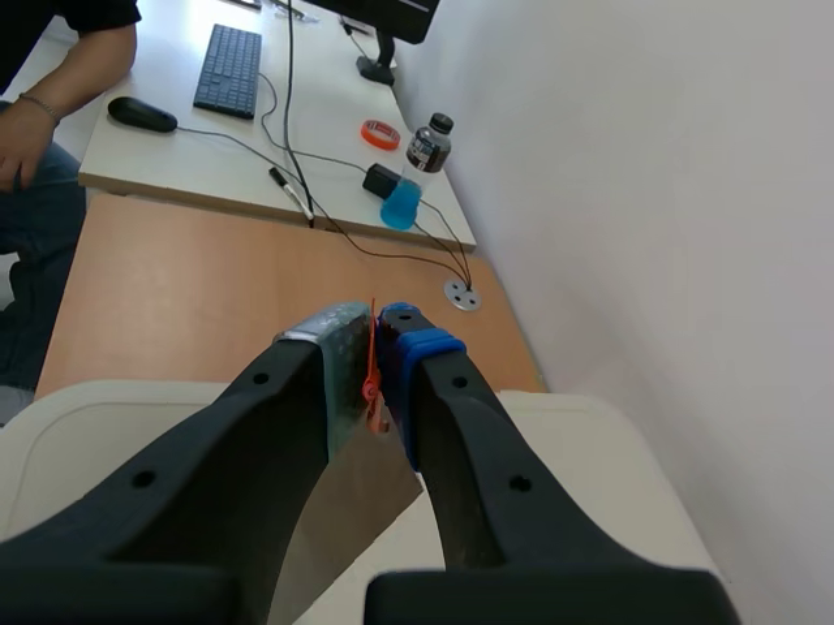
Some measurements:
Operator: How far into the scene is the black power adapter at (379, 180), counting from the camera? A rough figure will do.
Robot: 0.98 m
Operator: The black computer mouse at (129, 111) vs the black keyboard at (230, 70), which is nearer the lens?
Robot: the black computer mouse
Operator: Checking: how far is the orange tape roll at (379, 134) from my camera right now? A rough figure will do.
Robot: 1.14 m
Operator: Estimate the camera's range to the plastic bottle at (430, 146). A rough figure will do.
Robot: 0.84 m
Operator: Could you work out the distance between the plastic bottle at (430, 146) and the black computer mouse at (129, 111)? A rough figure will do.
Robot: 0.49 m
